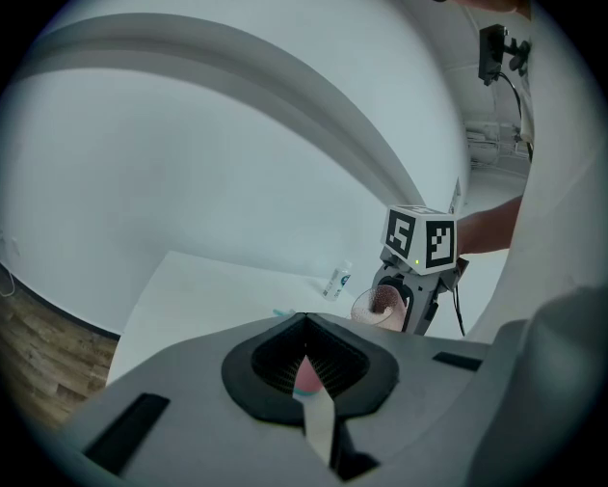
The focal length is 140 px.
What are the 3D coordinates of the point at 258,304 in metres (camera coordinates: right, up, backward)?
(-0.130, -0.175, -0.392)

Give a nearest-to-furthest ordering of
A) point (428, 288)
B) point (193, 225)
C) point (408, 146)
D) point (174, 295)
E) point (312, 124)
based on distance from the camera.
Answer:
point (428, 288), point (174, 295), point (193, 225), point (312, 124), point (408, 146)

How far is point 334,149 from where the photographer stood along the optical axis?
22.94 inches

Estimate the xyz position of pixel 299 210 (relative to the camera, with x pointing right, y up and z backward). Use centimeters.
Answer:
(-2.1, 14.1, -61.4)

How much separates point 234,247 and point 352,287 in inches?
33.13

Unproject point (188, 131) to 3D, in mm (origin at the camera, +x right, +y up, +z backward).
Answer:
(-379, 367, -330)

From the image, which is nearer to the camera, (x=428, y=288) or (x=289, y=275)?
(x=428, y=288)

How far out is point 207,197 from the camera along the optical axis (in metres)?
0.44

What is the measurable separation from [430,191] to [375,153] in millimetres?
589

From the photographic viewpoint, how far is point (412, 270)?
0.17 meters

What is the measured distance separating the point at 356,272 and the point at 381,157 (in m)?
0.72

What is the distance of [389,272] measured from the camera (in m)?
0.22

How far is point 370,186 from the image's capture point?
29.58 inches

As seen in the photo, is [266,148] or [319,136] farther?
[319,136]

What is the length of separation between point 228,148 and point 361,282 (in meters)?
1.13

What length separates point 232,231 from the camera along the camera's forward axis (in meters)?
0.52

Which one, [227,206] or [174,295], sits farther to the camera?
[227,206]

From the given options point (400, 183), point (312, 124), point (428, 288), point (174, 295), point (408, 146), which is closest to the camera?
point (428, 288)

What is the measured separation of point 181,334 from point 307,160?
0.67 metres

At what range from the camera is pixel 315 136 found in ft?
1.72

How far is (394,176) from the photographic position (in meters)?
0.75

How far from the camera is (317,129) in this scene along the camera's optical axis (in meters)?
0.52

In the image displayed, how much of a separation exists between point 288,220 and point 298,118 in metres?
0.42
